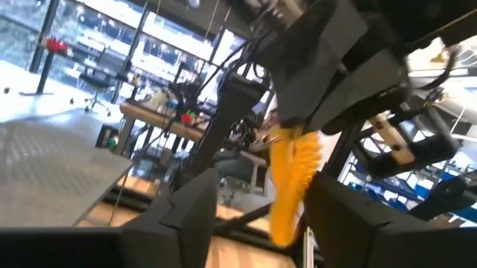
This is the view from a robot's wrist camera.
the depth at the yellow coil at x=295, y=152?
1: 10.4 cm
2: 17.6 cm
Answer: 1
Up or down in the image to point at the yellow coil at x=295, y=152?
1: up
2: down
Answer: 1
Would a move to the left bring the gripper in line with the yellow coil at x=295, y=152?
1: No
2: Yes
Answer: 1
